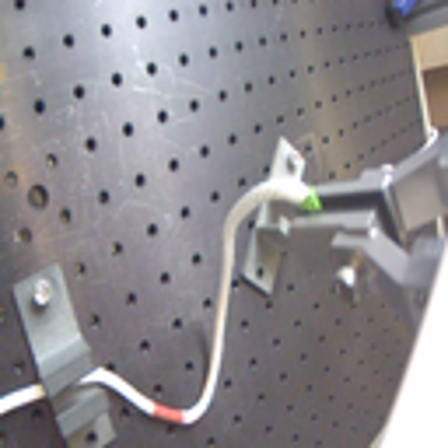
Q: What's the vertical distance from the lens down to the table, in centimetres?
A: 21.8
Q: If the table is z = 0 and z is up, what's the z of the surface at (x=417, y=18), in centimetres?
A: 1.7
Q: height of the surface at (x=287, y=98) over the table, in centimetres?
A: 0.0
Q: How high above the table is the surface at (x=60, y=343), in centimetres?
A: 1.7
